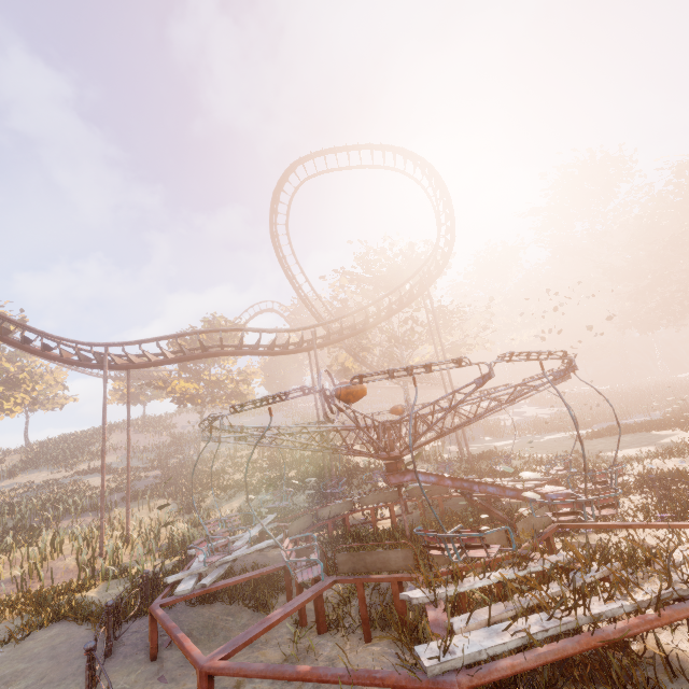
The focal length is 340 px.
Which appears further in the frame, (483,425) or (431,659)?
(483,425)

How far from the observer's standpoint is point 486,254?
61750 mm

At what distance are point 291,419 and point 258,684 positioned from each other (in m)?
53.8

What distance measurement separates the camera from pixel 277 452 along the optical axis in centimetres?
3550

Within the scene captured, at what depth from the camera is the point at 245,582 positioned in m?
9.86

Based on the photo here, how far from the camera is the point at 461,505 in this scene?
12742 millimetres

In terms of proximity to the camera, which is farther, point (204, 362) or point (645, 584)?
point (204, 362)

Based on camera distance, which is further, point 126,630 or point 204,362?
point 204,362

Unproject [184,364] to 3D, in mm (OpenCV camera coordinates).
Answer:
(-17663, 2200, 38062)

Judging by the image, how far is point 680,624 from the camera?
15.2 feet

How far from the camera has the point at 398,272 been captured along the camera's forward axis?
30109mm

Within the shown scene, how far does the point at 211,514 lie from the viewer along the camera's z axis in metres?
21.8

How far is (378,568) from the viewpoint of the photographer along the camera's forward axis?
6.22 m

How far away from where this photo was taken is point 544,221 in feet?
206

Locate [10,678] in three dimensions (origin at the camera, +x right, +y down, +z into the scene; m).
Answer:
(-6.37, 6.37, 6.56)

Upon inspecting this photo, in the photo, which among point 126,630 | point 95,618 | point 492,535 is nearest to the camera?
point 492,535

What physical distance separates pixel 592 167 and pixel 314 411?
201 feet

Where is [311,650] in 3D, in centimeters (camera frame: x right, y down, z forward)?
(-58, 544, 611)

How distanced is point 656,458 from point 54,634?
20.2 meters

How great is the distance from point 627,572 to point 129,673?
812cm

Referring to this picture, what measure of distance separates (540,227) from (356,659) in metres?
76.6

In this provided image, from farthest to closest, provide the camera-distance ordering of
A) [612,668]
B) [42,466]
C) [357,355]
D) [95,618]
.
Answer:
[42,466]
[357,355]
[95,618]
[612,668]

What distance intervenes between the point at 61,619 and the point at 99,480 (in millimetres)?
30392
